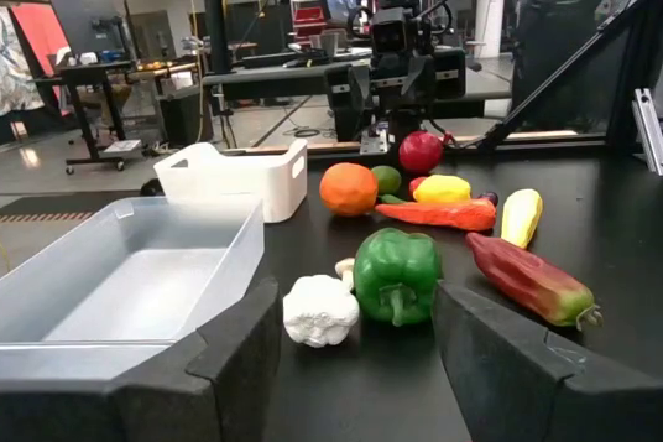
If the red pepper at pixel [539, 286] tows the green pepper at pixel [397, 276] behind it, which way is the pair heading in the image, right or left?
right
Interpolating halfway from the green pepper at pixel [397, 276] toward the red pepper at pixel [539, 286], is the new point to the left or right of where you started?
right
